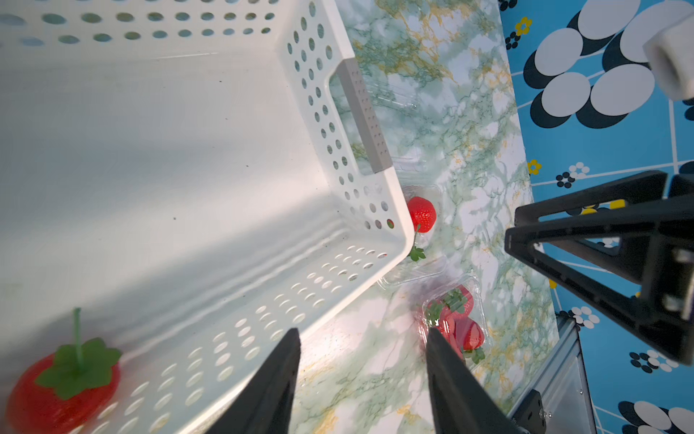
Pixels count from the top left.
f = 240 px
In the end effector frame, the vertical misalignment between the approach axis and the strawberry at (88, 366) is 4.8 cm down.
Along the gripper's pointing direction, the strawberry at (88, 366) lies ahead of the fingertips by 2.0 cm.
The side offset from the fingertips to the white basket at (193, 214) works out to 12.5 cm to the left.
